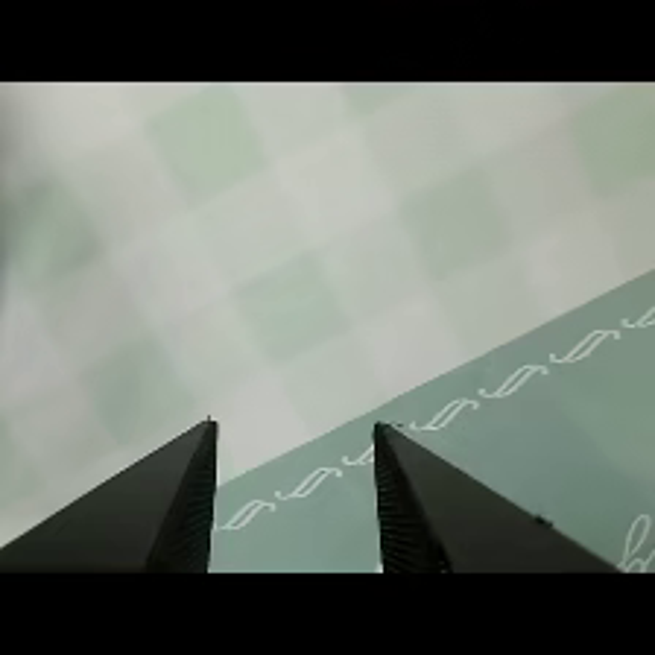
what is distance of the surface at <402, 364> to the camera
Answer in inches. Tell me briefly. Its depth is about 12.2 inches.
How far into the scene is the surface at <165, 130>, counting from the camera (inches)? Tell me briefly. About 11.2 inches.
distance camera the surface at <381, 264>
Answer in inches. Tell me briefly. I'd say 11.8 inches.
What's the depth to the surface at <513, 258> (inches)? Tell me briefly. Close to 11.9 inches.
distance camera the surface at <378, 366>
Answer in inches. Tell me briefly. Around 12.2 inches.
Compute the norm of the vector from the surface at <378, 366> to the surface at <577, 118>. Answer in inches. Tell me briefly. Estimated: 5.2 inches.
